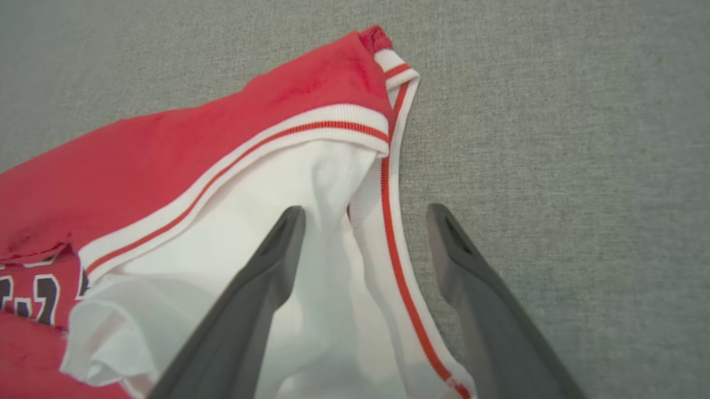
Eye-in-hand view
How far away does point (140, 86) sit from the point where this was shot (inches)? Depth: 7.8in.
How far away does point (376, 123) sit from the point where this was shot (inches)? Depth: 4.9in.
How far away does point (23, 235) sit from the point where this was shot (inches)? Depth: 7.2in.
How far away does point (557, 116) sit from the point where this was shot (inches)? Depth: 5.0in.
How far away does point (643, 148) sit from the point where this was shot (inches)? Depth: 4.6in.
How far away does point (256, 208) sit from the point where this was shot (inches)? Depth: 5.5in.
